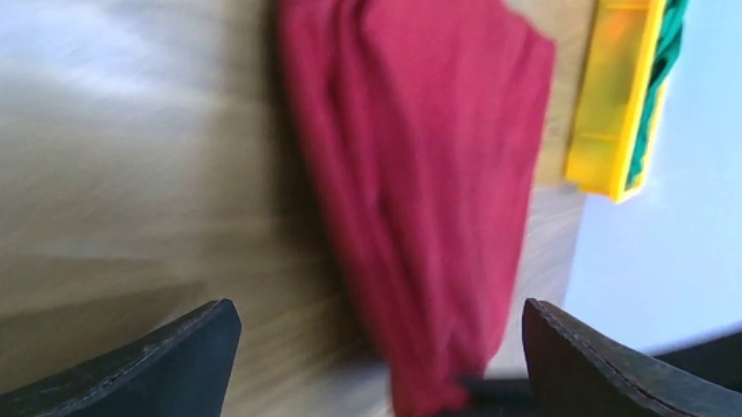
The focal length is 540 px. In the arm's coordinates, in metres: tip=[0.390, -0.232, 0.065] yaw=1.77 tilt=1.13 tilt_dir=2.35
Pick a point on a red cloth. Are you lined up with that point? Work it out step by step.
Red cloth: pixel (418, 81)
Where the gripper would land, going straight down: (245, 276)
Gap right in the image: about 0.079 m
Gap up in the image: about 0.057 m
Image right, in the arm's axes = (cos(yaw), sin(yaw)) = (cos(1.77), sin(1.77)) = (-0.198, 0.980)
Image up, in the arm's axes = (-sin(yaw), cos(yaw)) = (-0.980, -0.198)
Move = gap right * image right + gap up * image up = 0.079 * (-0.198, 0.980) + 0.057 * (-0.980, -0.198) = (-0.072, 0.066) m
Target = tip + move = (0.390, -0.232) + (-0.072, 0.066) = (0.318, -0.166) m
Distance to move = sqrt((-0.072)^2 + 0.066^2) = 0.098 m
Lined up (within 0.02 m)? 0.098 >= 0.02, so no
